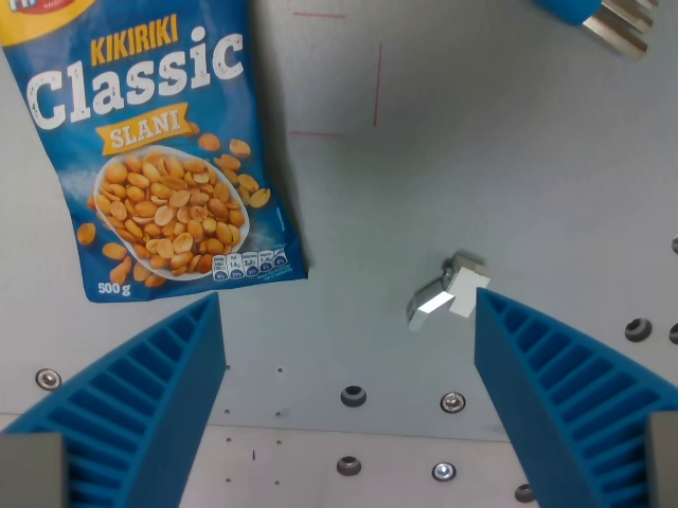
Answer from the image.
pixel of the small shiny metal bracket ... x=448, y=290
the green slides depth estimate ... Not in frame.
